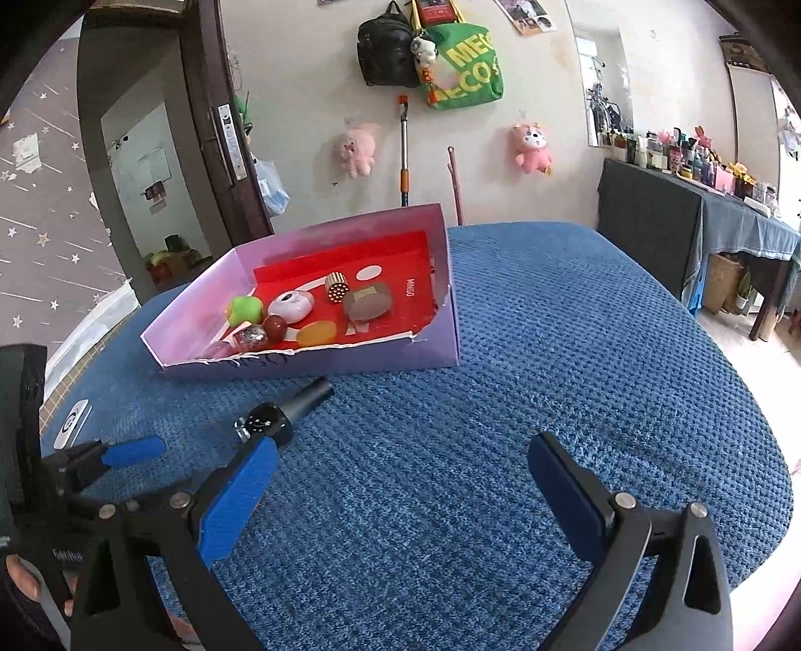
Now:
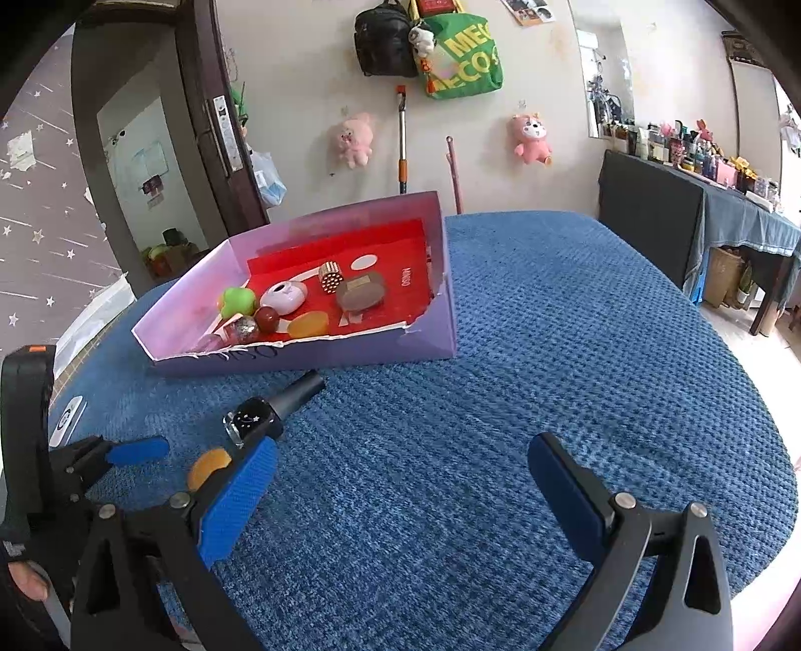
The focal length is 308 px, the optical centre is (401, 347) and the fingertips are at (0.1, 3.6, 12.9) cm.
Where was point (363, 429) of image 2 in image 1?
[371, 434]
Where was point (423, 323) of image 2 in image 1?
[429, 333]
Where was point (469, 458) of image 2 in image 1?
[472, 460]
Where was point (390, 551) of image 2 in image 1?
[399, 547]
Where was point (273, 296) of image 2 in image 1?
[280, 305]
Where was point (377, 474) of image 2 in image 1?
[385, 475]
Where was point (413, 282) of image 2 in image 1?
[417, 292]
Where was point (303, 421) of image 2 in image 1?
[313, 426]
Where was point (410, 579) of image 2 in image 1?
[418, 574]
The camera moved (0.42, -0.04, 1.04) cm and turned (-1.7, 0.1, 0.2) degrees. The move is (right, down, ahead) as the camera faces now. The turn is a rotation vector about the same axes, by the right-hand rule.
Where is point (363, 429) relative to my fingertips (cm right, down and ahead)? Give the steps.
In image 1: (371, 434)
Lens distortion: small
Without the rotation = (371, 434) rotated by (1.7, -0.1, -0.2) degrees = (371, 424)
Parallax in x = 371 - 363 = 8 px, too small to triangulate
Depth ≈ 18.3 cm
Right of the camera ≈ -2.3 cm
Down from the camera ≈ 5.1 cm
Offset = (right, down, depth) - fingertips = (-2.3, 5.1, 18.3) - (0.1, 3.6, 12.9) = (-2.4, 1.5, 5.4) cm
Between the fingers? no
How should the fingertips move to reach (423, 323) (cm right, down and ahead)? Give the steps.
In image 1: (429, 333)
Lens distortion: small
Without the rotation = (429, 333) rotated by (1.7, -0.1, -0.2) degrees = (428, 324)
Parallax in x = 428 - 423 = 5 px, too small to triangulate
Depth ≈ 19.0 cm
Right of the camera = (x - centre x) * depth / focal length = (423 - 401) * 19.0 / 308 = 1.4 cm
Down from the camera = (y - centre y) * depth / focal length = (323 - 347) * 19.0 / 308 = -1.5 cm
Offset = (right, down, depth) - fingertips = (1.4, -1.5, 19.0) - (0.1, 3.6, 12.9) = (1.3, -5.1, 6.1) cm
Between the fingers? no
